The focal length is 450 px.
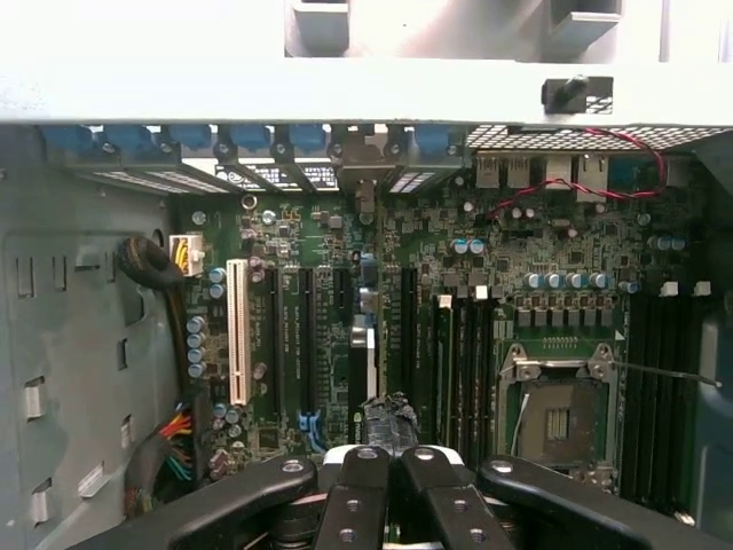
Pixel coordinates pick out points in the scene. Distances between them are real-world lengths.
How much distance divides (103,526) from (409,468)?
0.168 metres

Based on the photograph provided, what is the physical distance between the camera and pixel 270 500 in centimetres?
9.1

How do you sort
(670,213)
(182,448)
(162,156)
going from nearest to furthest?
(162,156), (182,448), (670,213)

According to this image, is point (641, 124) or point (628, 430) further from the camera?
point (628, 430)

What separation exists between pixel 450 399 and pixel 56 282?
0.213 metres

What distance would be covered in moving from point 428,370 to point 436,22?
216 mm

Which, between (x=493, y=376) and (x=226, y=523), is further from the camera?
(x=493, y=376)

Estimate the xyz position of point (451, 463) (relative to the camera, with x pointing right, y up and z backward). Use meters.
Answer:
(0.021, -0.045, -0.111)

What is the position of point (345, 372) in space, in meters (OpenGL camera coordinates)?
(-0.012, -0.057, -0.279)

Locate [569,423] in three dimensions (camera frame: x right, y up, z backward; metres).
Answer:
(0.129, -0.091, -0.284)

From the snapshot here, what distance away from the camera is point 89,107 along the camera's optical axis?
120 mm

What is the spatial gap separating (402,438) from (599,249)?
20.3 centimetres

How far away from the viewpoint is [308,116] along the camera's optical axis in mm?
121

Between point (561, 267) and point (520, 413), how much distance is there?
0.094 metres

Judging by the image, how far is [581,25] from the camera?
0.248 meters

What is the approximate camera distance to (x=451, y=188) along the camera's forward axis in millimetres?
270

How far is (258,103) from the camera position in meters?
0.120

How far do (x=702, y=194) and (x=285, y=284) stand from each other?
262 mm

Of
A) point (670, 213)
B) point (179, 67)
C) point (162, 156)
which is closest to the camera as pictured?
point (179, 67)

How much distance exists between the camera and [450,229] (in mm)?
273

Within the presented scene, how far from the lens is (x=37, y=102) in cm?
11.9

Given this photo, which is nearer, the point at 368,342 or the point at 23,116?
the point at 23,116

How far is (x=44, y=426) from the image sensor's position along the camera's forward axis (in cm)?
16.1
